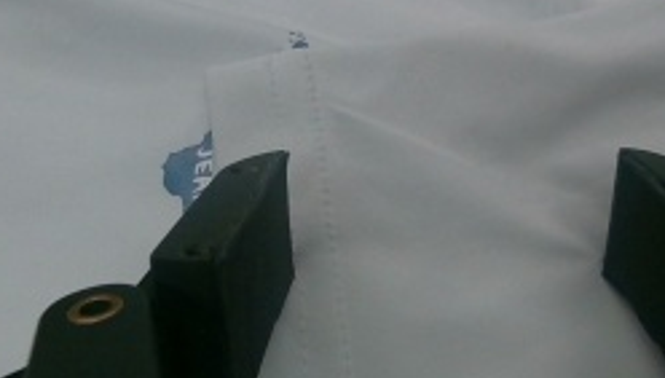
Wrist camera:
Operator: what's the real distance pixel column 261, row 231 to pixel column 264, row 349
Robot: 0.6 in
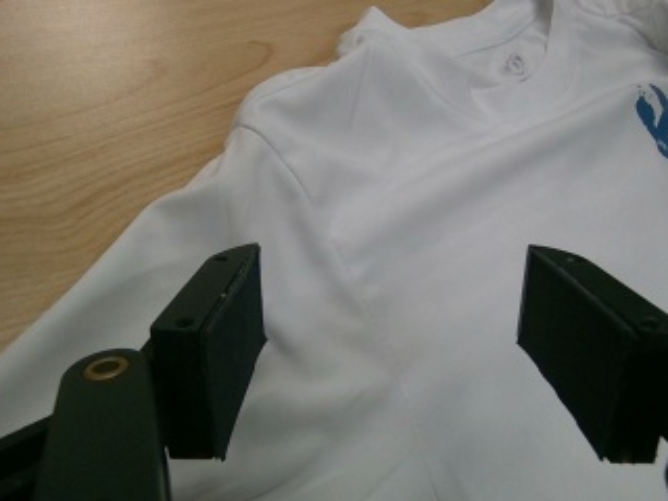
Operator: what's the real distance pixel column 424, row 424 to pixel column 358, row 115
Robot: 4.3 in
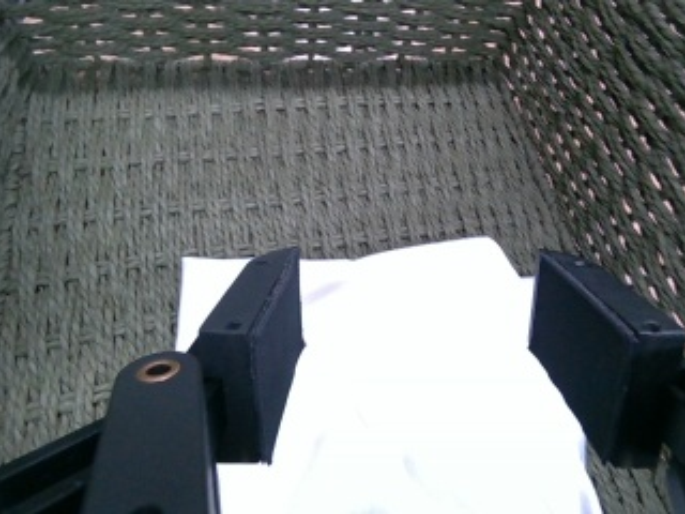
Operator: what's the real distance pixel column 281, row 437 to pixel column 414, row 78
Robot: 8.1 in
